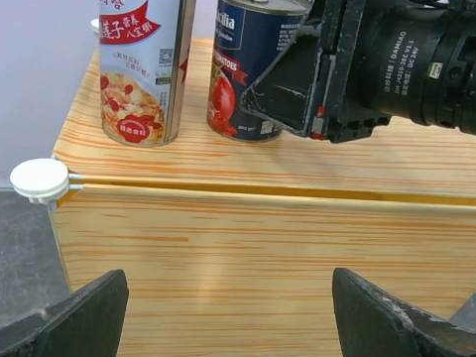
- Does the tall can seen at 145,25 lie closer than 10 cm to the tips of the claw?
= no
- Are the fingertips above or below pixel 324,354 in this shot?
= above
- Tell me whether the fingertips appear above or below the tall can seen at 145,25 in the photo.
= below
